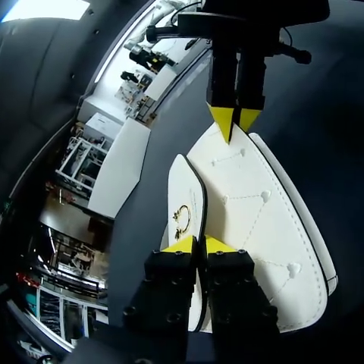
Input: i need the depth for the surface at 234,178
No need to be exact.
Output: The camera is separated from the surface at 234,178 by 13 centimetres.
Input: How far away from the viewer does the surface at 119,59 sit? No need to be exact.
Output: In this image, the depth of the surface at 119,59 is roughly 405 centimetres.
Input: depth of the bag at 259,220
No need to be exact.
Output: In this image, the depth of the bag at 259,220 is roughly 10 centimetres.
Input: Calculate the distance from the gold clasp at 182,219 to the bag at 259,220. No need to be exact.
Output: A string stretched from the gold clasp at 182,219 to the bag at 259,220 would measure 8 centimetres.
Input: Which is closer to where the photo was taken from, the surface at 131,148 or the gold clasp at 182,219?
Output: Comparing the surface at 131,148 and the gold clasp at 182,219, the smaller distance from the camera belongs to the gold clasp at 182,219.
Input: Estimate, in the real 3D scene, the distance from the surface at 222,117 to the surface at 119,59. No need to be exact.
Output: Going straight from the surface at 222,117 to the surface at 119,59 covers 616 centimetres.
